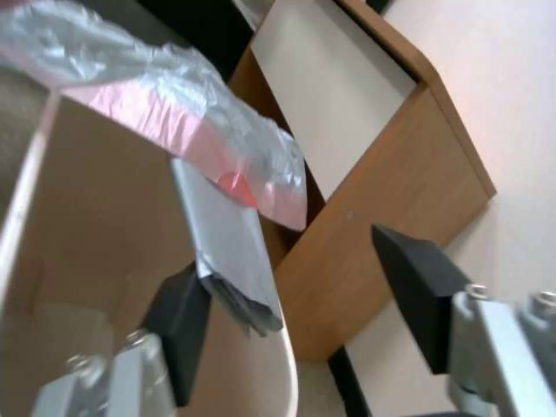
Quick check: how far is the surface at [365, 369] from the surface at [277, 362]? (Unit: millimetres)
About 525 millimetres
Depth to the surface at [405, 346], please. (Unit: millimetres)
About 566 millimetres
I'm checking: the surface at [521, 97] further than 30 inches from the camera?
Nope
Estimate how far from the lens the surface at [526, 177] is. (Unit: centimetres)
About 47.9 centimetres
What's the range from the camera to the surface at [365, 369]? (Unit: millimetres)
About 618 millimetres
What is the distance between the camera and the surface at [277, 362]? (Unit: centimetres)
About 17.0 centimetres
